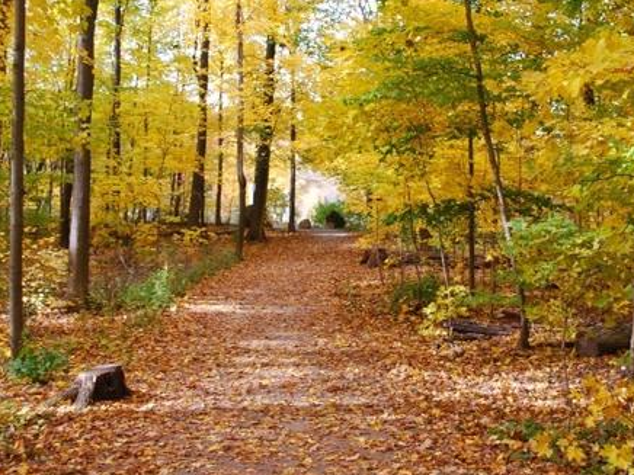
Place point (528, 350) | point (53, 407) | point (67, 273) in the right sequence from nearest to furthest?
point (53, 407), point (528, 350), point (67, 273)

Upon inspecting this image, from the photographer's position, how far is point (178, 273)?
1567 cm

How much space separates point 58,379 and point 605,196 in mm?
6426

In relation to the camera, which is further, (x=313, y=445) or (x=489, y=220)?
(x=489, y=220)

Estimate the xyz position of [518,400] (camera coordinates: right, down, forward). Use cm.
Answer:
(208, 168, 666)

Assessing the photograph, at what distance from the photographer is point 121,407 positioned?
272 inches

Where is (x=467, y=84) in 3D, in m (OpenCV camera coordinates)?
(1.93, -1.96, 8.16)

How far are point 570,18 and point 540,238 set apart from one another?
3.36 metres

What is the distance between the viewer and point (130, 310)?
1209 cm

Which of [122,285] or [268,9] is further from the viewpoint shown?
[268,9]

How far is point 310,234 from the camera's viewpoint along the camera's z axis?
2918 cm

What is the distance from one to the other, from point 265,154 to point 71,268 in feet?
38.2

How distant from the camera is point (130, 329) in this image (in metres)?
10.7

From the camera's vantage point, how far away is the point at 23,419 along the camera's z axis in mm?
6289

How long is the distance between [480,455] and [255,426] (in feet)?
7.18

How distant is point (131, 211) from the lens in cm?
1806

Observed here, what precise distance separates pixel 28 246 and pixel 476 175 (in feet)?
28.3

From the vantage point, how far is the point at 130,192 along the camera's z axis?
1484 centimetres

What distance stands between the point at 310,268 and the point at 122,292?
21.7ft

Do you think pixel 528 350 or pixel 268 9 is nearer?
pixel 528 350

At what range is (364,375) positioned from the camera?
7.98m

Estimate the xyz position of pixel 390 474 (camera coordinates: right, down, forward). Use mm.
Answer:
(571, 1830, 5043)

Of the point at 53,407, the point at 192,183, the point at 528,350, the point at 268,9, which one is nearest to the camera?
the point at 53,407
